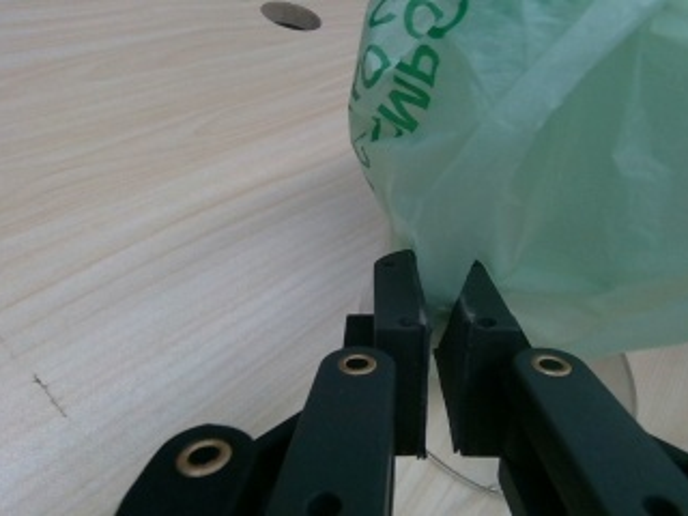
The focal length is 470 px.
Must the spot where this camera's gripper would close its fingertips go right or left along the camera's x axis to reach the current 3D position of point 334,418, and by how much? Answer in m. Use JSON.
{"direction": "left", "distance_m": 0.021}

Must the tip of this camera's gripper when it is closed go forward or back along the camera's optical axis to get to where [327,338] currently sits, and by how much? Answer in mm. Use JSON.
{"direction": "forward", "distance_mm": 87}

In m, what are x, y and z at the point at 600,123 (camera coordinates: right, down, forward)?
(0.049, -0.026, 0.086)

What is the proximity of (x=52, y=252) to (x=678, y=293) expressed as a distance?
0.214m

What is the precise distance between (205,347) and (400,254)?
10.9cm

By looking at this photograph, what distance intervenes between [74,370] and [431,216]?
14.2 centimetres

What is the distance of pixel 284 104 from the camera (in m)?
0.302

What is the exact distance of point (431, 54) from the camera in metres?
0.086

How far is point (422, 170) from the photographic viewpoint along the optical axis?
92 millimetres

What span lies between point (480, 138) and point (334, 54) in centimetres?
31.2

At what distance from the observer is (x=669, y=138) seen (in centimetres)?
8.4

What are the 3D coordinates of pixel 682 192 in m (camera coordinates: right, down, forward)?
(0.066, -0.013, 0.085)

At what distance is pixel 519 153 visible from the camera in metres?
0.083

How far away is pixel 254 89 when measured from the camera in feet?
1.001

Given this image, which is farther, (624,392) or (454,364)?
(624,392)

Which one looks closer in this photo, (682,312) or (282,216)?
(682,312)

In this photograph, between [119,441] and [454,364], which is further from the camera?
[119,441]

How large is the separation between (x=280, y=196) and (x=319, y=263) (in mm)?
47

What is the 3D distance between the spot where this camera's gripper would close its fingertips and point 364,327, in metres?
0.028

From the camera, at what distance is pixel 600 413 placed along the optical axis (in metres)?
0.058

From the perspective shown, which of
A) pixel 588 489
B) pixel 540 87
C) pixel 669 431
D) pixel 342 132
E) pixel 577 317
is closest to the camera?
pixel 588 489

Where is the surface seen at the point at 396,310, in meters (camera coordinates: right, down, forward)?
(0.009, 0.009, 0.082)

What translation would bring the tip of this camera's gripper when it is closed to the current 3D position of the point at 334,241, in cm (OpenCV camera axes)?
(-2.4, -1.5, 12.4)

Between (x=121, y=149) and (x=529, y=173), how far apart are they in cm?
21.6

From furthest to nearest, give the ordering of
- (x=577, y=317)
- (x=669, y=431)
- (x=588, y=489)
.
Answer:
(x=669, y=431) > (x=577, y=317) > (x=588, y=489)

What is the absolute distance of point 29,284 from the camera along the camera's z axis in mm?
185

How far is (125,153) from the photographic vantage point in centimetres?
24.1
